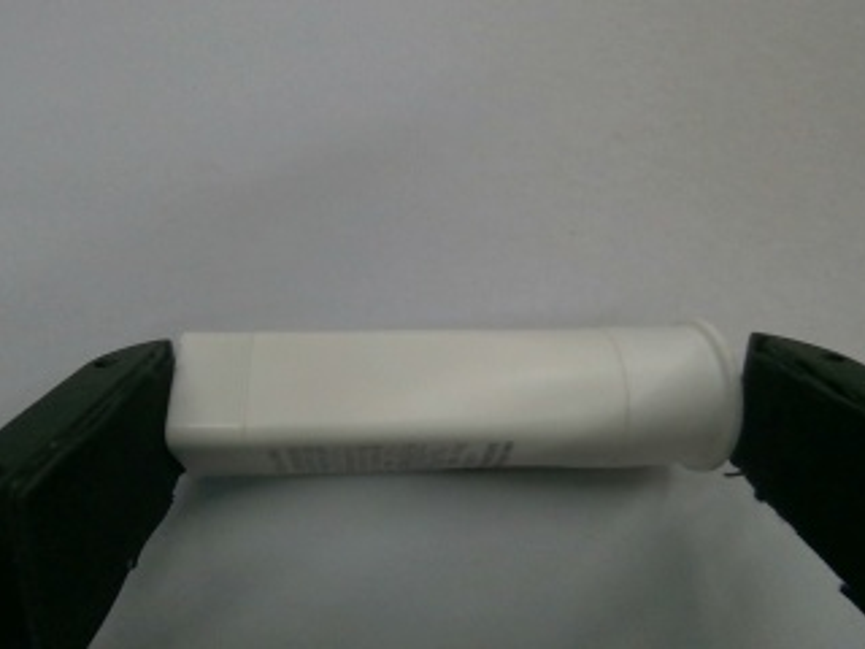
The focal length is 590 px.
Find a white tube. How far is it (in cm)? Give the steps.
Pixel: (368, 401)
Edge pixels: (170, 404), (738, 395)
Size in the image = sqrt((738 - 170)^2 + (404 - 395)^2) = 568 px
True size ≈ 7.9 cm
Distance = focal length * true size / size in the image = 590 * 7.9 / 568 = 8.2 cm
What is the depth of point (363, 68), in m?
0.159
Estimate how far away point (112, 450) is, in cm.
6.8
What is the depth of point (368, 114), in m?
0.151
